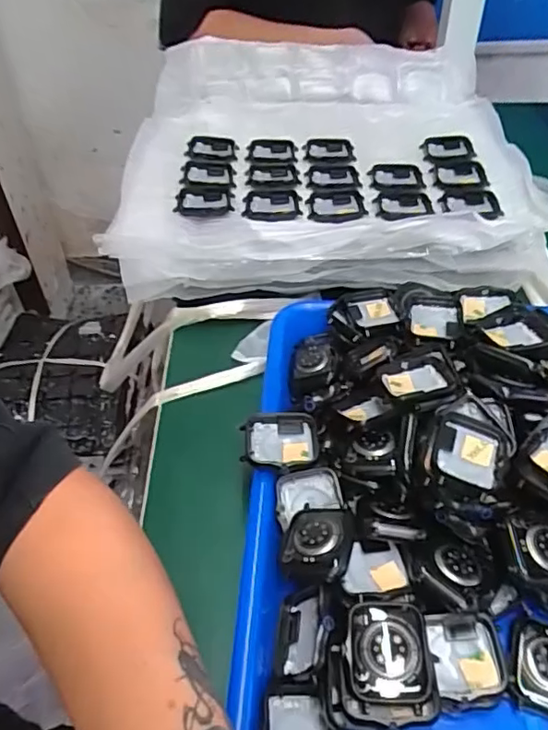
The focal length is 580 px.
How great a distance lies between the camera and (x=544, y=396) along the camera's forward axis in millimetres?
345

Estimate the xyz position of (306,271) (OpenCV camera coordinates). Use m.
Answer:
(0.026, -0.075, 0.461)

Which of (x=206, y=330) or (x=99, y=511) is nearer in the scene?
(x=99, y=511)

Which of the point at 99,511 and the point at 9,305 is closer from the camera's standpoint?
the point at 99,511

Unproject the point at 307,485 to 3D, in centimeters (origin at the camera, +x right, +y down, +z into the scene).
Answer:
(2.0, 7.1, 33.9)

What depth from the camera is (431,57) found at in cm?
64.5

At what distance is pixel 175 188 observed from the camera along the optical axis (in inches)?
19.63

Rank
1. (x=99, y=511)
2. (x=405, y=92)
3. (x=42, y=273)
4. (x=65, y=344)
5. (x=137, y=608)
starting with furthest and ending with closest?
(x=42, y=273) > (x=65, y=344) > (x=405, y=92) > (x=99, y=511) > (x=137, y=608)

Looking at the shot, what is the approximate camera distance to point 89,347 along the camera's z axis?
1.180 meters

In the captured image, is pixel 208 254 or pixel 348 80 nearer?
pixel 208 254

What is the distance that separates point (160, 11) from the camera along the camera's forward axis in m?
1.122

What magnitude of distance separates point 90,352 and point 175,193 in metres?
0.744

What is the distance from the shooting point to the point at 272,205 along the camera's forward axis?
0.480 m

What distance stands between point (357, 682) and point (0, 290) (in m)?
1.263

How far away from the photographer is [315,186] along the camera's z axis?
20.00 inches

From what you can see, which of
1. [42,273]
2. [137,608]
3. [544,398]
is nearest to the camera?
[137,608]

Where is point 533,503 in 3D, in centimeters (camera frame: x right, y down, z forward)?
(13.9, 7.4, 30.8)

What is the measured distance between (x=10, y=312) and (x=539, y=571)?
126.4 centimetres

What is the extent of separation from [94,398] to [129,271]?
697mm

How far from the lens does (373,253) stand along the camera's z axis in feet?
1.472

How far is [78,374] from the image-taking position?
1125 mm

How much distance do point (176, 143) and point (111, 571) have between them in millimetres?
437

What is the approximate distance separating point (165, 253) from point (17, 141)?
4.303 feet
